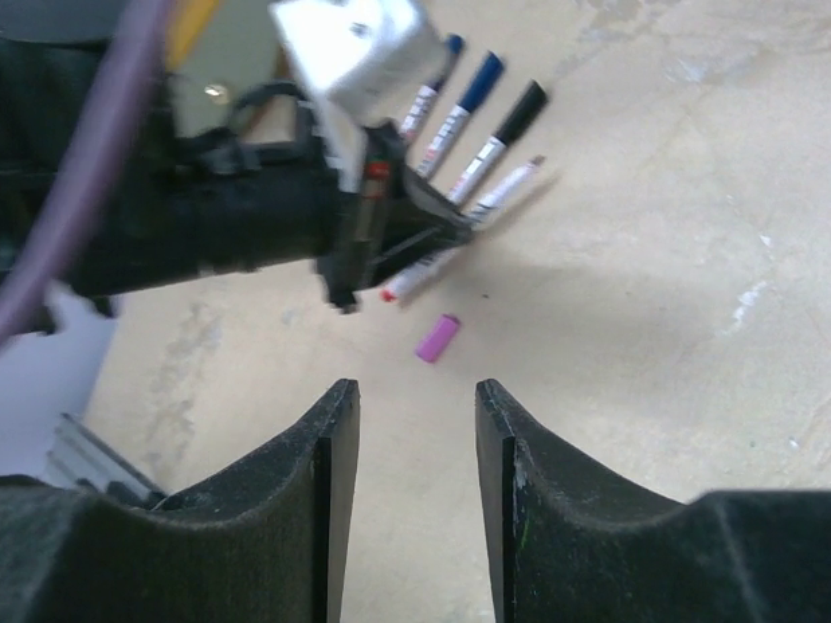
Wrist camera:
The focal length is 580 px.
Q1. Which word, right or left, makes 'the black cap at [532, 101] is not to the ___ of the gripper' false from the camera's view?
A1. Right.

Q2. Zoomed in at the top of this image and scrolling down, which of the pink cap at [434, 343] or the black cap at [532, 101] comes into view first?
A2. The black cap.

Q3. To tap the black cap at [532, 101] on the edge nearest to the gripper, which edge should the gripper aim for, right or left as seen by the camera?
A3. Left.

